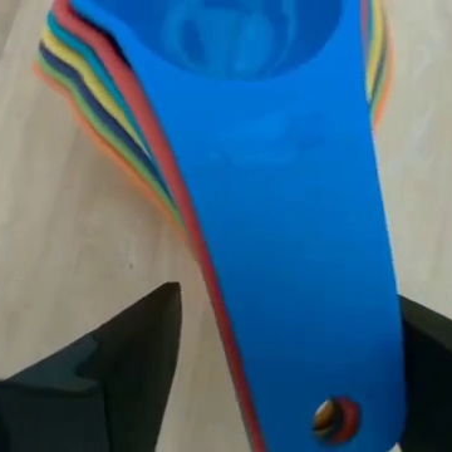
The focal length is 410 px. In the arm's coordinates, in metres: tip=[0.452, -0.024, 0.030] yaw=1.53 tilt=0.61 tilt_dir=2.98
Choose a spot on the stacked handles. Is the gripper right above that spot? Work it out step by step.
Stacked handles: pixel (301, 251)
Going straight down, the gripper lands at: (265, 298)
Offset right in the image ≈ 0.000 m
Offset up in the image ≈ 0.006 m
Image right, in the arm's axes = (cos(yaw), sin(yaw)) = (cos(1.53), sin(1.53)) = (0.041, 0.999)
Image up, in the arm's axes = (-sin(yaw), cos(yaw)) = (-0.999, 0.041)
Move = offset right × image right + offset up × image up = 0.000 × (0.041, 0.999) + 0.006 × (-0.999, 0.041) = (-0.006, 0.000) m
New position = tip + move = (0.452, -0.024) + (-0.006, 0.000) = (0.446, -0.024) m
Length of the move = √((-0.006)² + 0.000²) = 0.006 m
Lined up (within 0.02 m)? 0.006 < 0.02, so yes
